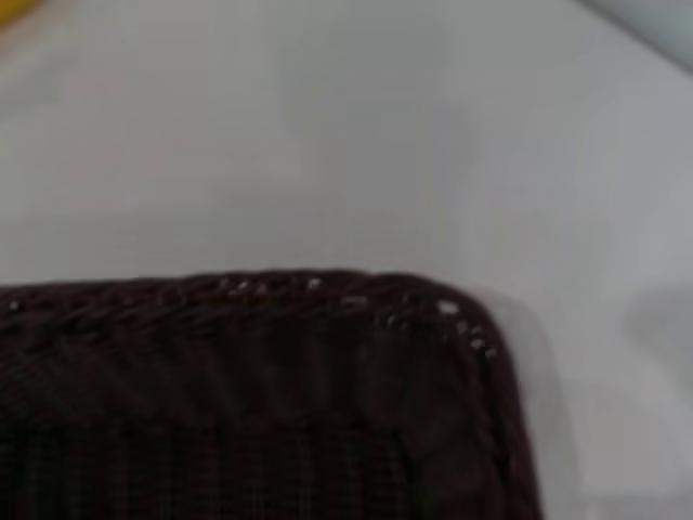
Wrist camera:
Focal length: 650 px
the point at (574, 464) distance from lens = 0.30 metres
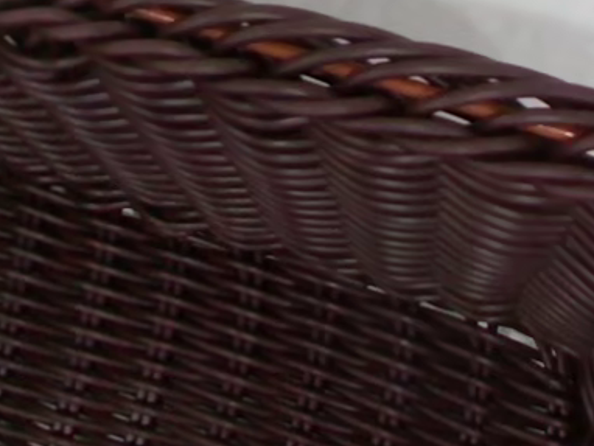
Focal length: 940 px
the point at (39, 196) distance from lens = 0.25 metres
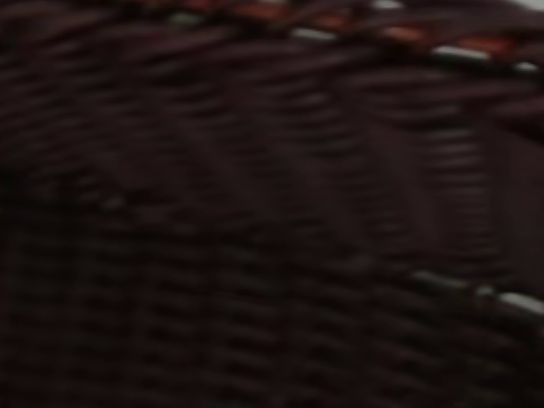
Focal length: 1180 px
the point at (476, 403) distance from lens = 0.31 metres
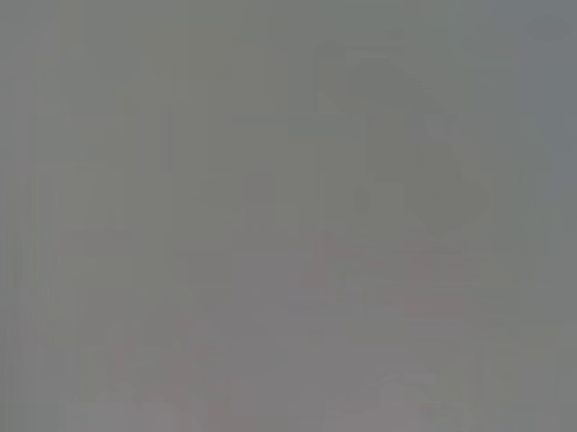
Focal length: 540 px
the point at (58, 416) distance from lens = 0.44 metres
